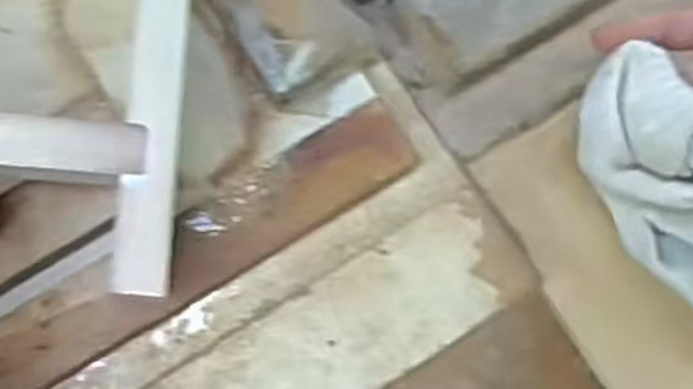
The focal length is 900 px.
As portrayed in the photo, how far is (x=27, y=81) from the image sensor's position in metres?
0.341

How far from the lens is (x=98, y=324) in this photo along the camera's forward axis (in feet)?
1.044

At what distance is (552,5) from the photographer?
1.165 feet

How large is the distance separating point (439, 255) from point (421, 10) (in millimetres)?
94

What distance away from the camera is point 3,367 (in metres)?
0.309

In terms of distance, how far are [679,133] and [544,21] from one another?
0.211ft

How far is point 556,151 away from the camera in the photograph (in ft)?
1.246

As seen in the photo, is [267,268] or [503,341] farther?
[503,341]

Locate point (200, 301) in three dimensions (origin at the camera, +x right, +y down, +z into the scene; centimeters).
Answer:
(-5.6, 4.0, 34.0)

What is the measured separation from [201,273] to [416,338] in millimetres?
84

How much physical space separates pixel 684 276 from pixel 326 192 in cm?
12.6

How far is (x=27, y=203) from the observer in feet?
1.050

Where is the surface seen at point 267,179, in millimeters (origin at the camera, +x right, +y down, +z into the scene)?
(-30, -6, 333)

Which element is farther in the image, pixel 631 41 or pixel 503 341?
pixel 503 341

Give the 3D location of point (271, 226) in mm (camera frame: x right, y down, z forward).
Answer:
(-28, 12, 332)

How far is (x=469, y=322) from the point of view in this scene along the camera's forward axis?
0.353 meters

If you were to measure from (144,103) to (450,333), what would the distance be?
0.475 feet

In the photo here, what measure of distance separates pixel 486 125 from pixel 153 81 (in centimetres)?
14.4

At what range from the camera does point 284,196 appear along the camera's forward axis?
33.3 cm

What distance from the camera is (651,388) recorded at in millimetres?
373
